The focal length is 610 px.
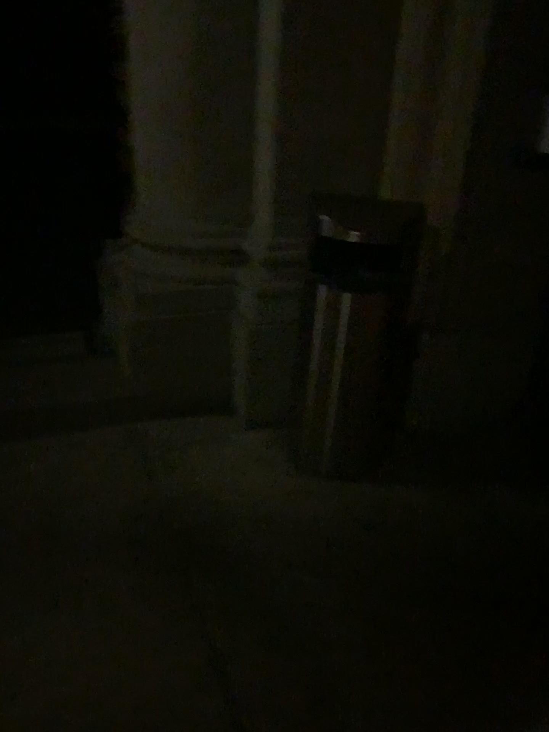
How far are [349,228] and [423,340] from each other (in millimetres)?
786

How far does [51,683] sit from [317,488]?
3.68ft

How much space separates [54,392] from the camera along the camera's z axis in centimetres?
262

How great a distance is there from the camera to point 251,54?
227 centimetres

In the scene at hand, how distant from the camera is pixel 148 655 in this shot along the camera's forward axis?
5.42 feet

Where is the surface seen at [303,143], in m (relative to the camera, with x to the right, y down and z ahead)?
(0.12, -0.85, 2.41)

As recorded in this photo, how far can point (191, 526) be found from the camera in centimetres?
211

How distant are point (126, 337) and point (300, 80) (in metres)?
1.21

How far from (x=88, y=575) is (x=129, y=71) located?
72.2 inches

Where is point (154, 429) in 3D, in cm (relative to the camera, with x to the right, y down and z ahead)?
(-51, 30, 262)

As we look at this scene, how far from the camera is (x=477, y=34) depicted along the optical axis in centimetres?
209

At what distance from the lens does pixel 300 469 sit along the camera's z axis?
2393 millimetres

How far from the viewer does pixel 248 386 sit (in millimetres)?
2635

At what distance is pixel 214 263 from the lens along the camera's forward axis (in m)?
2.61

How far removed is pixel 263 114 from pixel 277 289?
2.16 feet

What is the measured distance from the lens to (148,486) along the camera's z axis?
2.29m

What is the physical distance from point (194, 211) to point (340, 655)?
5.72 ft

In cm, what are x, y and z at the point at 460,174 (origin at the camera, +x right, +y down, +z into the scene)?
(71, -70, 233)
